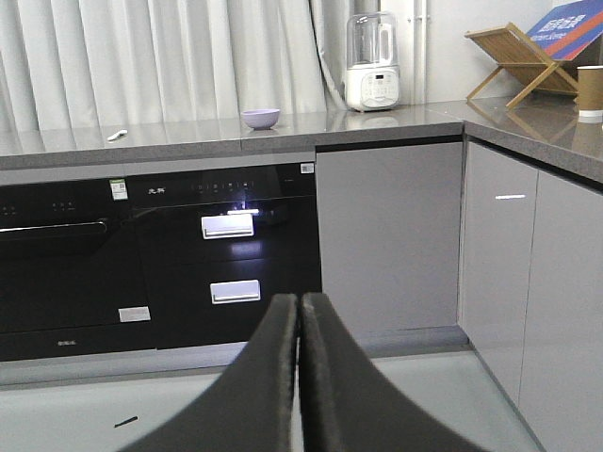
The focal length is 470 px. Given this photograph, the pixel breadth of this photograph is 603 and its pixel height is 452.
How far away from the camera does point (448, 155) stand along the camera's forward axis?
1.47m

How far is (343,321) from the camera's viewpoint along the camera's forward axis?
1.65 meters

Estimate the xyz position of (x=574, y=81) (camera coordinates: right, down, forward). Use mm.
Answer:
(889, -421, 1534)

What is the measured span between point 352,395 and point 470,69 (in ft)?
7.03

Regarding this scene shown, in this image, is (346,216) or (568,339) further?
(346,216)

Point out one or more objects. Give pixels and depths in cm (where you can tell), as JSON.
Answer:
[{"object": "small pale spoon", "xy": [118, 135], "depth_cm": 163.9}, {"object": "brown paper cup", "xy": [591, 91]}, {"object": "bowl", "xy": [261, 119], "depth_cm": 153.6}, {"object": "white blender", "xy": [372, 64], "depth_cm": 181.6}, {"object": "wooden rack", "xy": [513, 52], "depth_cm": 165.9}]

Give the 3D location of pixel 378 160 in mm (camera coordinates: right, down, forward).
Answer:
(243, -158, 1464)

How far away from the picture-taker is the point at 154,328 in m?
1.62

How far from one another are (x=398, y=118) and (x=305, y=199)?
0.44 metres

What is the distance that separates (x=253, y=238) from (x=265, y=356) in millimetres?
1459

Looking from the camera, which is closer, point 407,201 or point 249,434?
point 249,434

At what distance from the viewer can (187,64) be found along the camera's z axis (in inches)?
77.05

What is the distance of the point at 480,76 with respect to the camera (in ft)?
6.58

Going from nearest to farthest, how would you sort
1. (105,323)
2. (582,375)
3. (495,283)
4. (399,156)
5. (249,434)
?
(249,434) < (582,375) < (495,283) < (399,156) < (105,323)

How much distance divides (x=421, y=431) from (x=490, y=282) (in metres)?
1.41

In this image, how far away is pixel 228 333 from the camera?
1647mm

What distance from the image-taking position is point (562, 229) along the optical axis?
97.2 cm

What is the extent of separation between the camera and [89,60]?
6.297 ft
